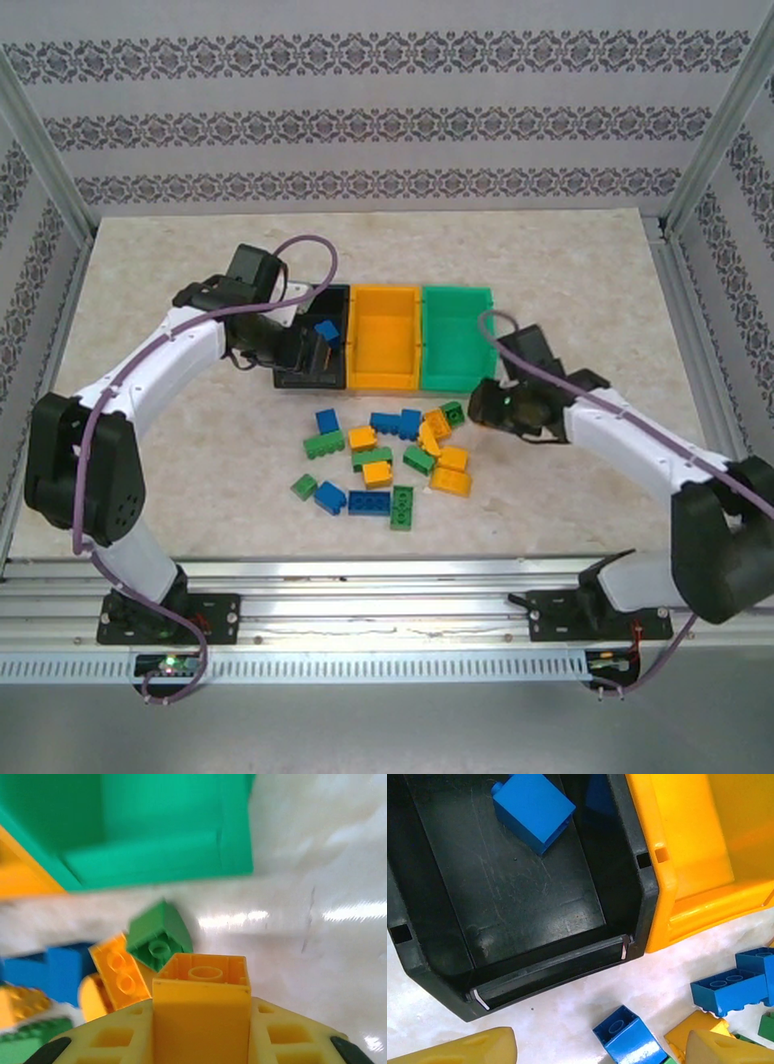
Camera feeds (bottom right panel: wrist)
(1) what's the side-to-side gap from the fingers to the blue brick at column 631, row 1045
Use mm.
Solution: right: 21 mm
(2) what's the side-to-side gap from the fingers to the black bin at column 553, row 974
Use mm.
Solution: left: 29 mm
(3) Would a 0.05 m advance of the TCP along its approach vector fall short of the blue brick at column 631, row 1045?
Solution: yep
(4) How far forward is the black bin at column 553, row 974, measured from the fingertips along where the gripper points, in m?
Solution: about 0.077 m
